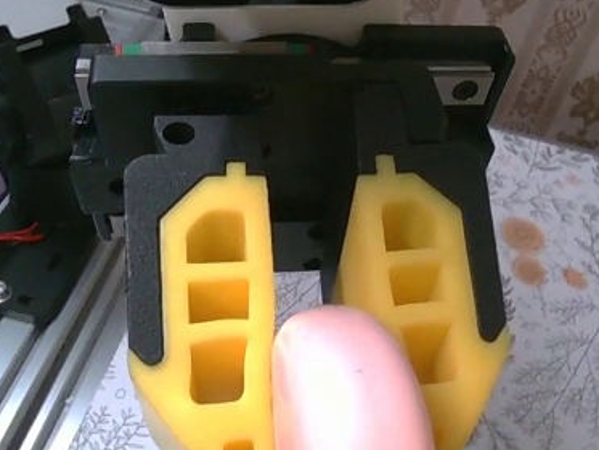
**Kindly provide the distance between the surface at (x=207, y=124) and the surface at (x=527, y=10). Report lengths in cm. Roughly is fine. Leave out the unit.**
59

**how far away is the surface at (x=294, y=417) from the camera in this shot
Report lengths in cm. Roughly is fine. Leave out the unit.**
9

**Where along the depth axis is the surface at (x=374, y=315), counting from the camera (cm)? Roughly is fine. Leave out the unit.**
11

**Distance of the surface at (x=183, y=413) from the lens (cm)? Roughly is fine. Leave out the unit.**
10

